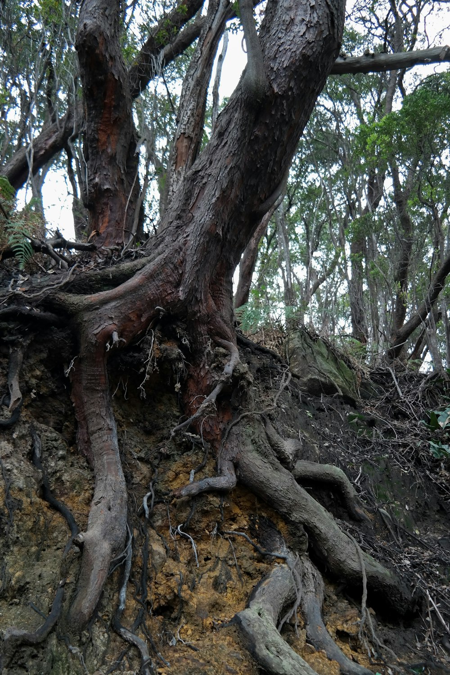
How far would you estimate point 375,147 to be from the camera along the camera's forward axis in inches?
375

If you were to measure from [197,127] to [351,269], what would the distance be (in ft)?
28.6

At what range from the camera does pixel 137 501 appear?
10.4 ft

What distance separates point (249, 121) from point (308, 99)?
22.2 inches

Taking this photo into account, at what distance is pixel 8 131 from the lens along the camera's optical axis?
11891 mm

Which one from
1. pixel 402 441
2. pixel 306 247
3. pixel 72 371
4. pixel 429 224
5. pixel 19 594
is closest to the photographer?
pixel 19 594

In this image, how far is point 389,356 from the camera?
316 inches

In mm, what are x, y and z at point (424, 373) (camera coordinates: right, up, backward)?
(3264, -586, -7184)

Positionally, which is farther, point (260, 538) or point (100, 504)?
point (260, 538)

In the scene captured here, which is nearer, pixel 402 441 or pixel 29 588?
pixel 29 588

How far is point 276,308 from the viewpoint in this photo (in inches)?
256

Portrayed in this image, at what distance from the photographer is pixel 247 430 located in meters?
3.73

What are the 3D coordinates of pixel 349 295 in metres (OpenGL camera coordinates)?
(3.64, 1.22, -12.84)

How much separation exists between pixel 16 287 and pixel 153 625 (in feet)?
8.14

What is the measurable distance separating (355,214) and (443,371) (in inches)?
322

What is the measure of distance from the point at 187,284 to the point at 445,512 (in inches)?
157

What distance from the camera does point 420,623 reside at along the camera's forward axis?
3.48 meters

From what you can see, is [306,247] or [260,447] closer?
[260,447]

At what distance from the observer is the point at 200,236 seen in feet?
11.9

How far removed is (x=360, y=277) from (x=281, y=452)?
9.78 meters

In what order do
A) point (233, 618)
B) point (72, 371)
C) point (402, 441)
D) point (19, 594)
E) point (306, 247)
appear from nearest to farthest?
1. point (19, 594)
2. point (233, 618)
3. point (72, 371)
4. point (402, 441)
5. point (306, 247)

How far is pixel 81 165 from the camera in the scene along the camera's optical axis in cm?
799

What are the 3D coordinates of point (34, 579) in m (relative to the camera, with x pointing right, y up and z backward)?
(-1.02, -1.30, -2.36)
